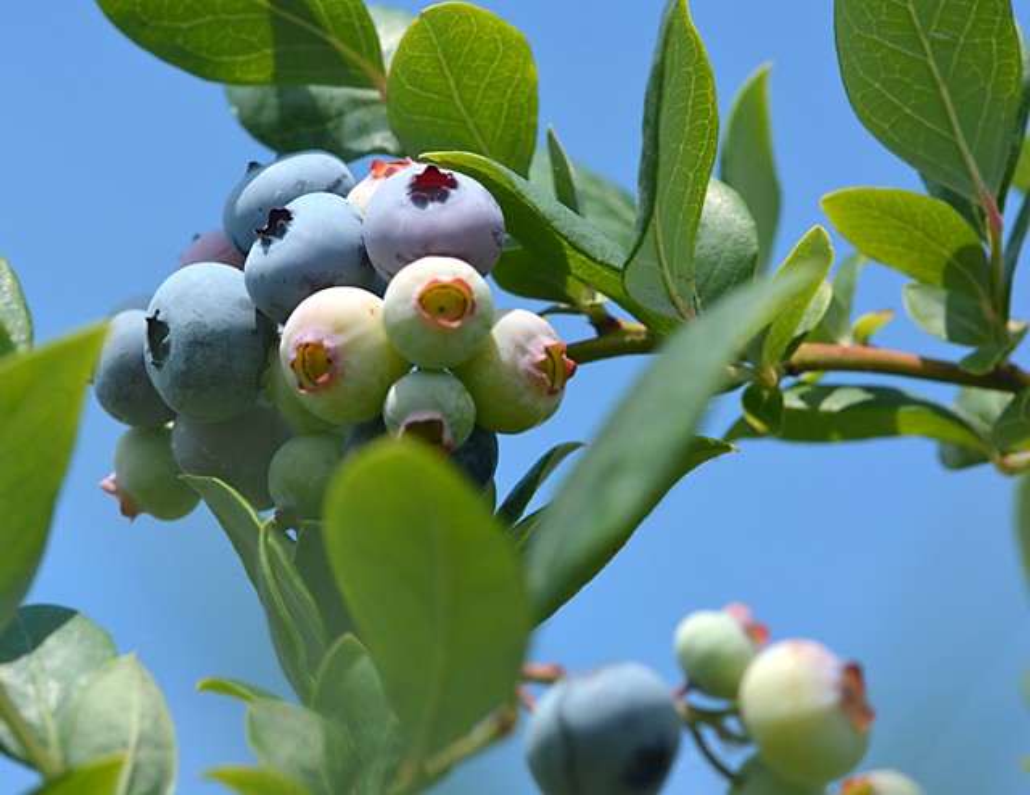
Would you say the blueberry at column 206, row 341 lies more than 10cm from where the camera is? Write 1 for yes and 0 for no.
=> 1
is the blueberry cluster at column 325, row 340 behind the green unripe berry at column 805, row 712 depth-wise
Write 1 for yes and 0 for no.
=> 1
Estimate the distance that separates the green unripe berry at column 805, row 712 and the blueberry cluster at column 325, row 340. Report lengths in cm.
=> 6.9cm
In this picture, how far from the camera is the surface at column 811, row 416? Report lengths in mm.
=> 305mm
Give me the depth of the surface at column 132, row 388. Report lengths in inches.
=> 10.0in
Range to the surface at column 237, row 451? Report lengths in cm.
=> 24.8cm
